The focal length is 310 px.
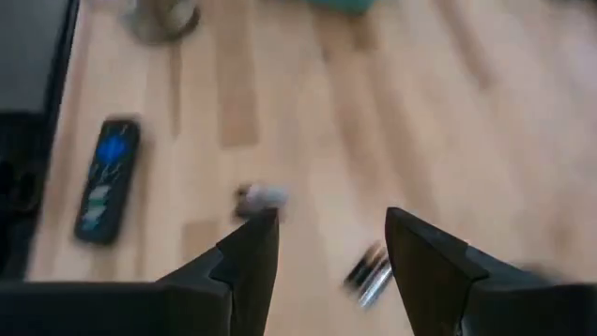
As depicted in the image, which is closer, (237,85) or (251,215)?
(251,215)

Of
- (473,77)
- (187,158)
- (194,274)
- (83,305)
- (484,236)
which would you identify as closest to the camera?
(83,305)

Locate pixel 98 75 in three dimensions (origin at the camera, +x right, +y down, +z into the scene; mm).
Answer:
(-259, -119, 395)

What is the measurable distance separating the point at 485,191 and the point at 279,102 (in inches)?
9.80

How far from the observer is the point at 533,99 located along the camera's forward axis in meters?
0.36

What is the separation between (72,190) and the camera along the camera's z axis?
329 millimetres

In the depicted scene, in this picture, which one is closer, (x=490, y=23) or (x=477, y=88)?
(x=477, y=88)

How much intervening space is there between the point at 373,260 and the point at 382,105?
18.3cm

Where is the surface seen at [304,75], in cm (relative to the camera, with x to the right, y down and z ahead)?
(0.8, -11.7, 38.8)

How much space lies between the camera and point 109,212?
30.0cm

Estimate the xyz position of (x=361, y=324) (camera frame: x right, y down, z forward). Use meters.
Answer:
(0.056, 0.137, 0.264)

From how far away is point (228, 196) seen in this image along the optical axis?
0.32 m

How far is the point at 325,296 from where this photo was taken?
0.27 metres

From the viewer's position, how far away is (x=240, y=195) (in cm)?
31.8

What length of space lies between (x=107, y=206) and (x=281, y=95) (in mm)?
223

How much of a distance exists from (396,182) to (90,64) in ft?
1.37

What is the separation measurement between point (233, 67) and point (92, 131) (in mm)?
185

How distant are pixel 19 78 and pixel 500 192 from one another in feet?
1.95

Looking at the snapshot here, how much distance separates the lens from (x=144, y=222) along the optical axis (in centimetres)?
30.8

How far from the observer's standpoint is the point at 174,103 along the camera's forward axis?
37.3cm

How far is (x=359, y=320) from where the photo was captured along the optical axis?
0.869 ft

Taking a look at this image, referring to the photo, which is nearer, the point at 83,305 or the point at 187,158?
the point at 83,305

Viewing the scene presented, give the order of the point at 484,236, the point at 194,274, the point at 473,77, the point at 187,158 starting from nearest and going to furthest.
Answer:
1. the point at 194,274
2. the point at 484,236
3. the point at 187,158
4. the point at 473,77
